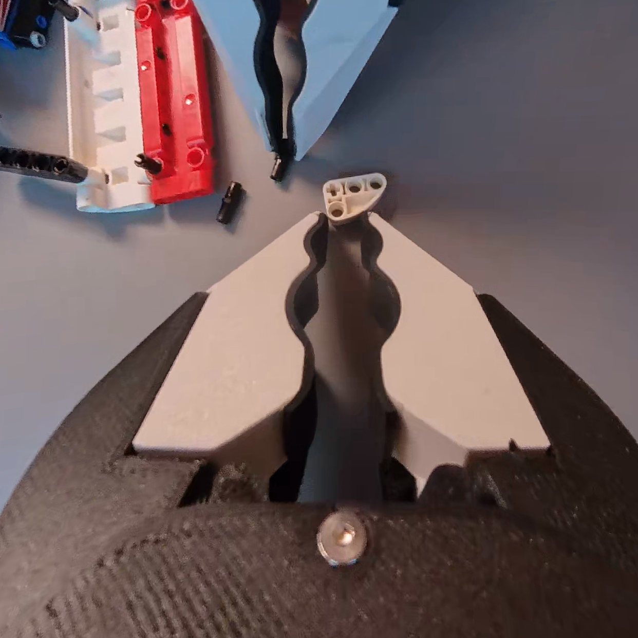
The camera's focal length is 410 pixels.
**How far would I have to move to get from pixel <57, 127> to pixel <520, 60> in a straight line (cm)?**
18.8 centimetres

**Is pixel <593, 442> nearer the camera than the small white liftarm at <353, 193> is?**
yes

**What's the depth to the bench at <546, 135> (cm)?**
14.8 centimetres

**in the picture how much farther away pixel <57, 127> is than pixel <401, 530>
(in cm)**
10.5 centimetres

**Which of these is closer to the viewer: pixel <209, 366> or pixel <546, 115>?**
pixel <209, 366>

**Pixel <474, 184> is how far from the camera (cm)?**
15.0 centimetres

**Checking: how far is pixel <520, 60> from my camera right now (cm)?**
14.9 centimetres

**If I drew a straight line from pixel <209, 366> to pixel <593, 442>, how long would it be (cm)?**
6.6 centimetres

